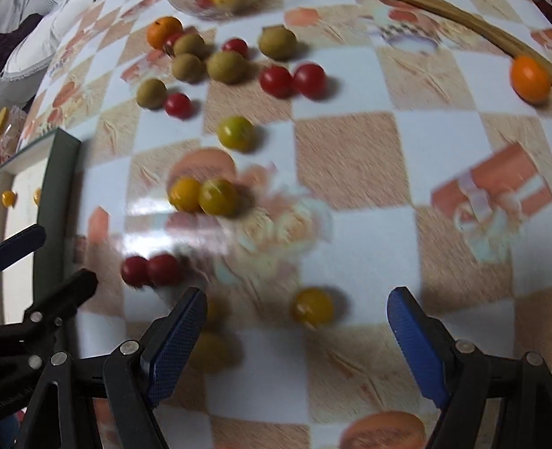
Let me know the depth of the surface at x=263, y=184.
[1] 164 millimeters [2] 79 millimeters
[1] 164 millimeters

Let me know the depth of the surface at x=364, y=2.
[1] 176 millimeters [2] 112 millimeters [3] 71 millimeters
[1] 176 millimeters

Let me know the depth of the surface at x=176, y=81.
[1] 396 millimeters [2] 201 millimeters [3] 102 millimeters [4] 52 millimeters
[2] 201 millimeters

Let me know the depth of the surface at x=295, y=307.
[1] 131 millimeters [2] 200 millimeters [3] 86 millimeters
[1] 131 millimeters

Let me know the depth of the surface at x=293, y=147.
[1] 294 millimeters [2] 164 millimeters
[2] 164 millimeters

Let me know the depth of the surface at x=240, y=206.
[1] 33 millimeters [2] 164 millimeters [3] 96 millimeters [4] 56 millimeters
[2] 164 millimeters

